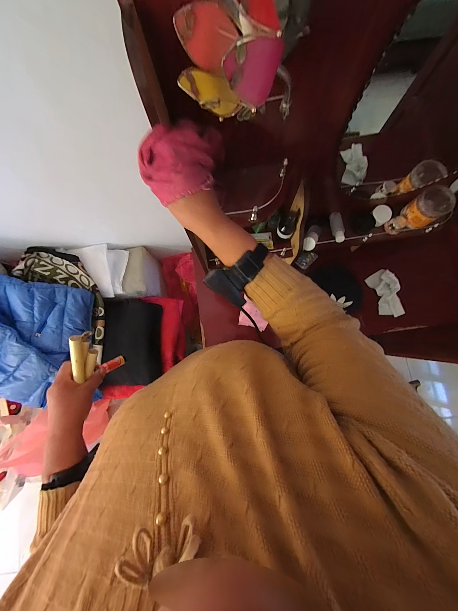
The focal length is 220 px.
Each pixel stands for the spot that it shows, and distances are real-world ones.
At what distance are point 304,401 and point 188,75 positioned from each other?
325mm

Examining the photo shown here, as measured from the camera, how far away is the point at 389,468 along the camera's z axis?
5.65 inches

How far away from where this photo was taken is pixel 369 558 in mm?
120

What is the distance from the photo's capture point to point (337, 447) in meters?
0.156

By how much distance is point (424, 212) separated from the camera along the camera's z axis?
63.0 cm

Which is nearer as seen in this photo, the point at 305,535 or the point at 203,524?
the point at 305,535

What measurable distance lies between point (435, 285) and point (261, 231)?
0.827m

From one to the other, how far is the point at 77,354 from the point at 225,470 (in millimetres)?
354

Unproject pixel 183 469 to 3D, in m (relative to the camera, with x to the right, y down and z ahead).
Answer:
(-0.038, 0.137, 0.186)

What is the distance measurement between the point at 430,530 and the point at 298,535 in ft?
0.223

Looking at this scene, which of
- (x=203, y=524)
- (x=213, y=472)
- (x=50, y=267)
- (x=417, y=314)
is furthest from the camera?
(x=417, y=314)

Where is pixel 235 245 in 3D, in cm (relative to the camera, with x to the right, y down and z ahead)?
(0.8, -8.1, 30.3)

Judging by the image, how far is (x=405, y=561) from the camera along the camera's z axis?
0.380 ft

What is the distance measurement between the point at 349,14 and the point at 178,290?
86.0cm

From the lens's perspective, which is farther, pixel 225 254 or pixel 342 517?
pixel 225 254

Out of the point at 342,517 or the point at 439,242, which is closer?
the point at 342,517

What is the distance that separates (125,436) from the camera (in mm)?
266

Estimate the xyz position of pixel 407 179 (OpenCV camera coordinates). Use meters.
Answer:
(0.510, -0.361, 0.640)

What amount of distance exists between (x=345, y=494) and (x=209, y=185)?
0.338 meters

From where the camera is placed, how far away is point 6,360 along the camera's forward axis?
0.627 m

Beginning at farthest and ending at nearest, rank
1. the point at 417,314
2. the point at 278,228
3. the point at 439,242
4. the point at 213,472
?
the point at 417,314
the point at 439,242
the point at 278,228
the point at 213,472

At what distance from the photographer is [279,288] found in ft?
1.013

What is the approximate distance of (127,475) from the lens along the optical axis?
0.212 m
